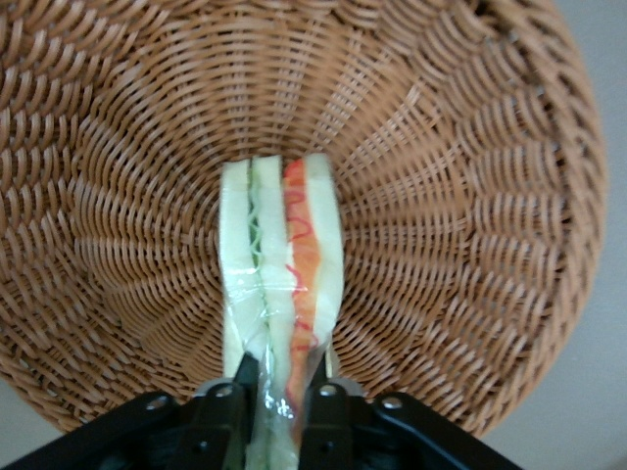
Input: Okay, how far behind point (533, 35) does point (345, 23) sit?
Output: Roughly 1.6 inches
Input: Compute the depth of point (118, 96) in camera coordinates.
Output: Roughly 7.3 inches
Input: Please compute the straight-line distance between point (345, 23) and point (287, 178).
Output: Roughly 3.1 inches
Input: I'd like the distance from the camera to point (287, 178).
Output: Roughly 6.3 inches
Input: Depth to point (441, 276), please.
Output: Roughly 8.3 inches
